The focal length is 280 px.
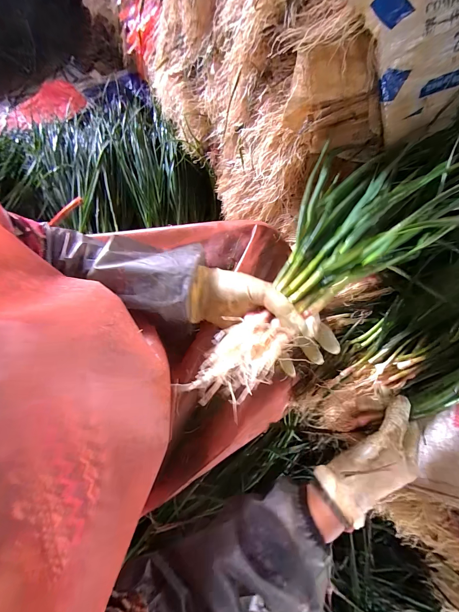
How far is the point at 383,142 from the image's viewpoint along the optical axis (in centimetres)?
40.8

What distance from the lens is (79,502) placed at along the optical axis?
20.4 cm

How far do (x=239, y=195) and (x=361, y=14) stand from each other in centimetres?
32.2

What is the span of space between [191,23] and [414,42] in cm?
39.0

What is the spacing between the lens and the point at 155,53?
0.616 metres

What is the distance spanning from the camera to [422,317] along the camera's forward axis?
378 mm

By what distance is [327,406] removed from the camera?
40.2 centimetres

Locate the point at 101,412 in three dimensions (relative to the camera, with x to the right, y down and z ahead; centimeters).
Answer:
(-10.1, 8.3, 23.3)

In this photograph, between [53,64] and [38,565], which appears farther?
[53,64]

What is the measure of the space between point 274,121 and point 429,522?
0.624 m

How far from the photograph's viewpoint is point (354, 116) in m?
0.376

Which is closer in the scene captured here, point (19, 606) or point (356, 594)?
point (19, 606)

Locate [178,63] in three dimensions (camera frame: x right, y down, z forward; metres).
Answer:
(-0.107, -0.516, 0.551)

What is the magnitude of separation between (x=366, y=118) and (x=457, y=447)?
0.473 metres

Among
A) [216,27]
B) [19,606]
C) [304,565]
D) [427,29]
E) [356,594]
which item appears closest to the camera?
[19,606]

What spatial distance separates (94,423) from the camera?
9.02 inches

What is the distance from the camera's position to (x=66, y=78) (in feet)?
2.943

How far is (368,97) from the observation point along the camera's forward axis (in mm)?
369

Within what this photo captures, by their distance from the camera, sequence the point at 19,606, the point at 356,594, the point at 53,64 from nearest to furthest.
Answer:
the point at 19,606, the point at 356,594, the point at 53,64

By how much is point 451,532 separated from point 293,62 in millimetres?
682

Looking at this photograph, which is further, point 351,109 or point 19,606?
point 351,109

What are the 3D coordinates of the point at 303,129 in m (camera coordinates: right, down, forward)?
(0.110, -0.260, 0.379)

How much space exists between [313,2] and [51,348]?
503 mm
